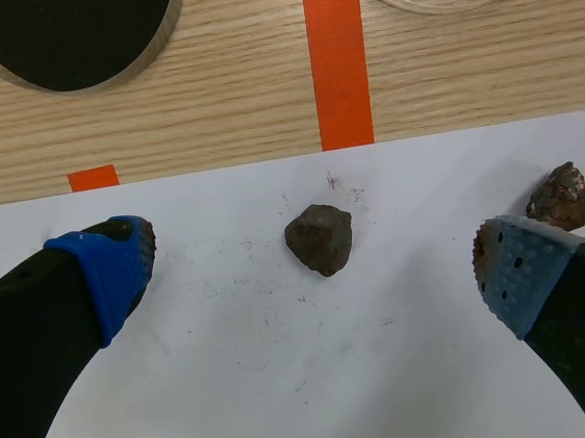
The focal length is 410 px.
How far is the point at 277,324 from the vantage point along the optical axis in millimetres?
173

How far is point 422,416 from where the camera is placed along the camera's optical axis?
180 millimetres

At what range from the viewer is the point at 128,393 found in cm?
17.9

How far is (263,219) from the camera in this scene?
0.540ft

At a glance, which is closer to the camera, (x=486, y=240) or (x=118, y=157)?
(x=486, y=240)

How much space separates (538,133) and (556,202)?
31 mm

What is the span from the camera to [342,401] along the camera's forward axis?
0.179 m

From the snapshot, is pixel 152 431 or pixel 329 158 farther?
pixel 152 431

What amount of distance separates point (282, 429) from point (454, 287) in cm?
9.9

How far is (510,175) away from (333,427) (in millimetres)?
131

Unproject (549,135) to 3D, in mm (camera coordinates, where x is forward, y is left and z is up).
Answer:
(158, -97, 32)

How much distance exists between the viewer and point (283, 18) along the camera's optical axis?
15.2 cm

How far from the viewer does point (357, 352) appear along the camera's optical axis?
17.5cm

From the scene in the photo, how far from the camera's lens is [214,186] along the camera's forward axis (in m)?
0.163

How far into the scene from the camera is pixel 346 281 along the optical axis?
0.169 m

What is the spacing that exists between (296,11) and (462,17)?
0.060 m

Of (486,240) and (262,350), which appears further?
(262,350)

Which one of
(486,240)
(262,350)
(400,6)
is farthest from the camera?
(262,350)

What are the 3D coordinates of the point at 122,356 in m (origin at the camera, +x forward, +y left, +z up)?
(0.175, 0.075, -0.061)

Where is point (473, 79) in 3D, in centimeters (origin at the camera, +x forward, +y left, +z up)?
(15.5, -6.7, 5.2)

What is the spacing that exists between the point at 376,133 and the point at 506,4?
63mm

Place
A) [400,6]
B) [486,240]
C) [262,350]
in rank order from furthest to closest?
[262,350] → [400,6] → [486,240]

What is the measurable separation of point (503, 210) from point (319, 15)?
0.338 ft
